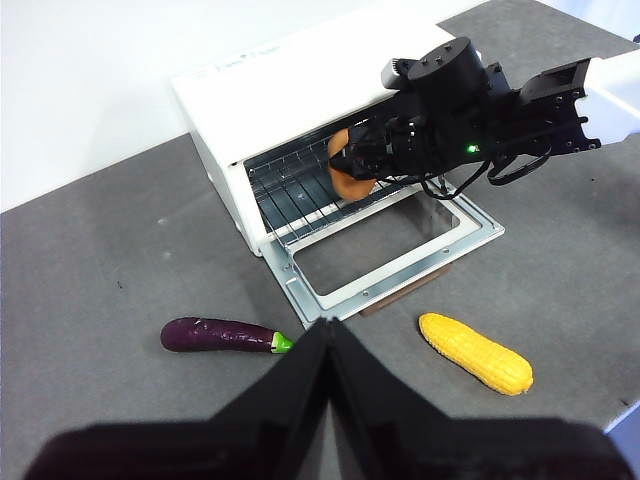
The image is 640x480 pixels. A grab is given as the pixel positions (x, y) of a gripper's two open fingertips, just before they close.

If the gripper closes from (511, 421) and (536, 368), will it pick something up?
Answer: No

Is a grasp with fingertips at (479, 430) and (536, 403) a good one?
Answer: No

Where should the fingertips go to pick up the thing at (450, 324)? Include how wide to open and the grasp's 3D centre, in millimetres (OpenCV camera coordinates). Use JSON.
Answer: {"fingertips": [[456, 382], [498, 340]], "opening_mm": 74, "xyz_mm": [172, 138, 522]}

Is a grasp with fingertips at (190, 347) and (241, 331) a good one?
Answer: No

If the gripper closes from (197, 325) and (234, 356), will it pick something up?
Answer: No

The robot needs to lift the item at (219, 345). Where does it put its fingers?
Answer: [[215, 363], [216, 316]]

